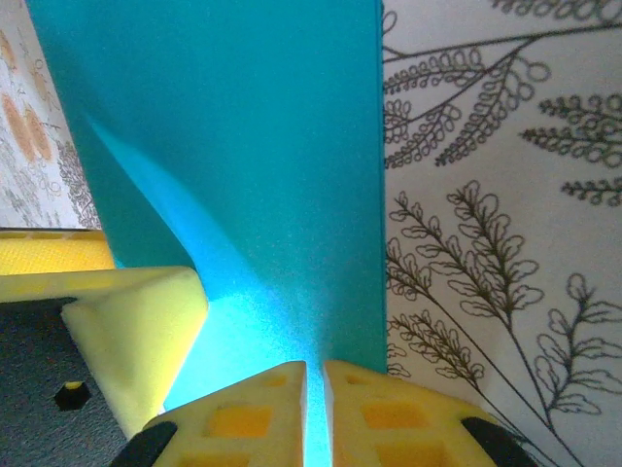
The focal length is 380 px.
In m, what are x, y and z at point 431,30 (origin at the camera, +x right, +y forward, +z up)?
(0.015, 0.048, 0.026)

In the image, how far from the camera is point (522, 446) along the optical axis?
62 mm

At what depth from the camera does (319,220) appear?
75 mm

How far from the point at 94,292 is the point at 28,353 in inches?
0.61

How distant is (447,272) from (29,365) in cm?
7.7

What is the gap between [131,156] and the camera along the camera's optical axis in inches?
4.12

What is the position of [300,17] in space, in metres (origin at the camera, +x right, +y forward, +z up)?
(-0.002, 0.060, 0.034)

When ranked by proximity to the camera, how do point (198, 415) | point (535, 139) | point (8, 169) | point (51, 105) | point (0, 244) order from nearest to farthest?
point (535, 139) < point (198, 415) < point (0, 244) < point (51, 105) < point (8, 169)

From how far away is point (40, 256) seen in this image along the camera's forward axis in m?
0.12

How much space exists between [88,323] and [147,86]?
5.5cm

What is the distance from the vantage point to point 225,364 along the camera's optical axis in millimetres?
120

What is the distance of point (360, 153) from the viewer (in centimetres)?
6.3

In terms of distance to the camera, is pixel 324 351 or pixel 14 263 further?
pixel 14 263

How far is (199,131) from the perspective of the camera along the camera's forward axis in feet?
0.28

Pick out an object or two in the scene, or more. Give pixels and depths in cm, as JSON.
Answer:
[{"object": "paper", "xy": [243, 126], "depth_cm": 7.8}]

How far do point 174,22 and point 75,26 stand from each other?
0.123 ft

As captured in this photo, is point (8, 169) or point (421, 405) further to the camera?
point (8, 169)

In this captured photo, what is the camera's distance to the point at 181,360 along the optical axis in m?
0.10
